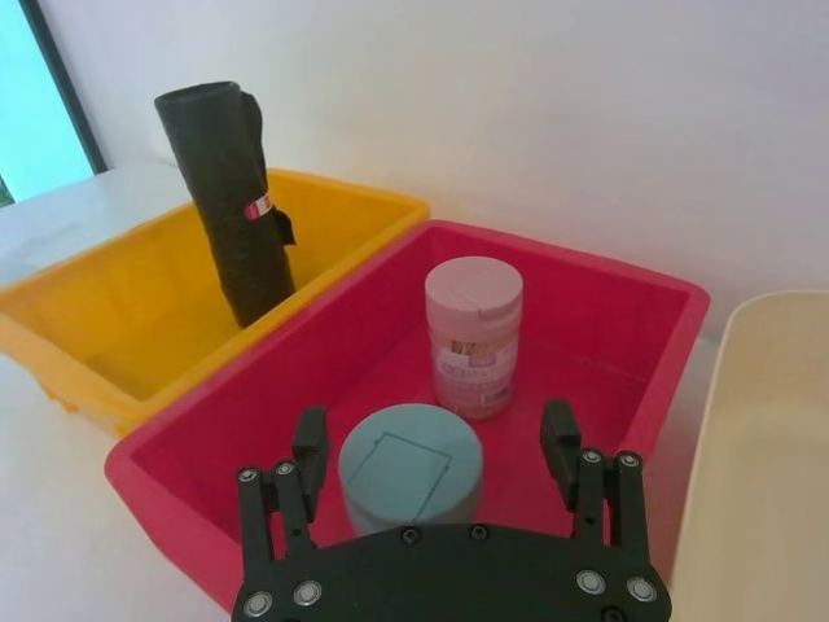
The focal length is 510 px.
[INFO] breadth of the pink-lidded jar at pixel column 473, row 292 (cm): 4.5
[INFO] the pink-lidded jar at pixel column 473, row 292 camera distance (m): 0.248
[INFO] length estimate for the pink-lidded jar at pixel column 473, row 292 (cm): 8.7
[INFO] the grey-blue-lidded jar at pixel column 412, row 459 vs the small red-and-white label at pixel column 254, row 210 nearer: grey-blue-lidded jar
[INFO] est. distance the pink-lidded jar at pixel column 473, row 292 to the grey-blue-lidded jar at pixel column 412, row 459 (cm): 10.2
